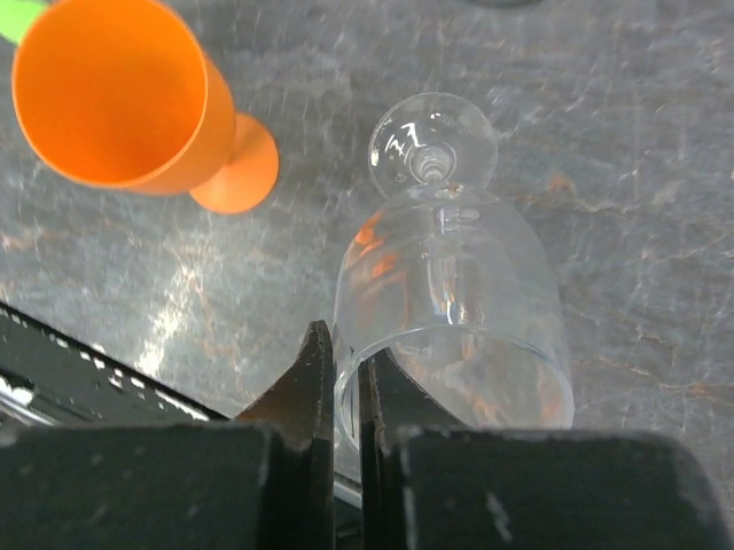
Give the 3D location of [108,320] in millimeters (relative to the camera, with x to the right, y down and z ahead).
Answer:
(-198, 35, 374)

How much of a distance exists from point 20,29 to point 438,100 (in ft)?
1.040

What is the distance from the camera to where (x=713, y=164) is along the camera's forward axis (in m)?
0.358

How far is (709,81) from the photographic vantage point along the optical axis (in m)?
0.356

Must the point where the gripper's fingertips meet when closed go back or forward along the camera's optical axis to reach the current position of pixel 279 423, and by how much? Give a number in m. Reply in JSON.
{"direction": "back", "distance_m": 0.073}

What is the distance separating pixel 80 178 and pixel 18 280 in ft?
0.763

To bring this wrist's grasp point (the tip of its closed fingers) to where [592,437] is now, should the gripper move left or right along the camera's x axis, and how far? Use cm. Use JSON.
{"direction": "right", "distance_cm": 2.1}

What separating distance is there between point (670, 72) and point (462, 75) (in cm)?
14.7

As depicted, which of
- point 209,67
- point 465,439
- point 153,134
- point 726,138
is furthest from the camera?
point 726,138

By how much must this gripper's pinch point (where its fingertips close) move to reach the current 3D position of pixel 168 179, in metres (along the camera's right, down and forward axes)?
(-0.082, -0.059, 0.066)

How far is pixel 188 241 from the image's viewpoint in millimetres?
370

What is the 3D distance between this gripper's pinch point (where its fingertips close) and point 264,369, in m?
0.240

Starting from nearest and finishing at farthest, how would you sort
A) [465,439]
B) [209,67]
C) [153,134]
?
1. [465,439]
2. [209,67]
3. [153,134]

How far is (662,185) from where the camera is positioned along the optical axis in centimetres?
35.9

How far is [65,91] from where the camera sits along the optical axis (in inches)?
8.78

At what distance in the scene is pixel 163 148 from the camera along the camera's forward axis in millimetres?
277

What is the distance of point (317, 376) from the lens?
3.91 inches

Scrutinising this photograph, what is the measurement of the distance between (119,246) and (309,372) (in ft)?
1.067

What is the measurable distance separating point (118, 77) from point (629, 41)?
1.109 ft

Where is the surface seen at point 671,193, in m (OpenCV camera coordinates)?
(0.219, -0.059, 0.359)

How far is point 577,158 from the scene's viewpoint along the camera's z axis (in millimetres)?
360

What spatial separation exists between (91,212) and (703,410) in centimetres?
47.9

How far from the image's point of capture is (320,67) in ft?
1.190

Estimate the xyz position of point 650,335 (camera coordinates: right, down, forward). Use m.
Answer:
(0.207, 0.044, 0.364)

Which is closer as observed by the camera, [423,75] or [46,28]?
[46,28]

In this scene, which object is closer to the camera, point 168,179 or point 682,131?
point 168,179
